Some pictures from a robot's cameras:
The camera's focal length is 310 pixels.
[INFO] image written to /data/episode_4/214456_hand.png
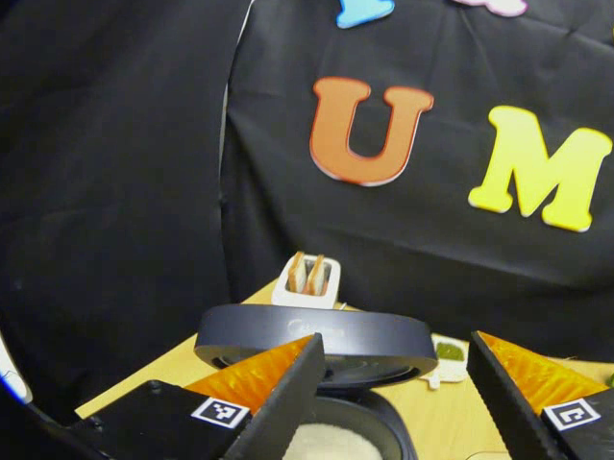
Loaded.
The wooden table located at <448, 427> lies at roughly 38.4 cm from the camera.
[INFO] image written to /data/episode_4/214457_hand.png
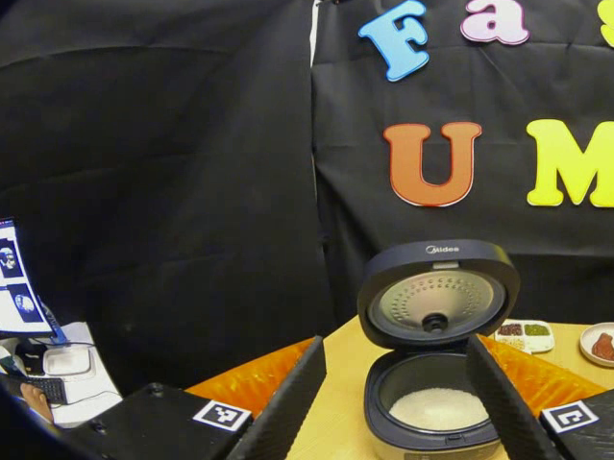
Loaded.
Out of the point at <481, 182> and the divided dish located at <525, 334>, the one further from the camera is the point at <481, 182>.
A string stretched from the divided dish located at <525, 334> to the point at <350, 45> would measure 119.3 cm.
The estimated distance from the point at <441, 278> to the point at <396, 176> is 67.6 cm.
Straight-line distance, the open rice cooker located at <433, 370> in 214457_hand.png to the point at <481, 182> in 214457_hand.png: 64.2 cm.
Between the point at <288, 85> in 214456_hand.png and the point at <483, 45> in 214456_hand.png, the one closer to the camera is the point at <483, 45> in 214456_hand.png.
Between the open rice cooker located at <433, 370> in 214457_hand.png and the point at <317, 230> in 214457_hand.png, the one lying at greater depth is the point at <317, 230> in 214457_hand.png.
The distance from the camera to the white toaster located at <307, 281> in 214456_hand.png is 62.4 cm.
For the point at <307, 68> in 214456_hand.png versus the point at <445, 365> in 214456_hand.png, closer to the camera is the point at <445, 365> in 214456_hand.png.
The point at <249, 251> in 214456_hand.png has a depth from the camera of 101.1 cm.
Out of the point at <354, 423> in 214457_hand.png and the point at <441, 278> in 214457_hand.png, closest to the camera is the point at <441, 278> in 214457_hand.png.
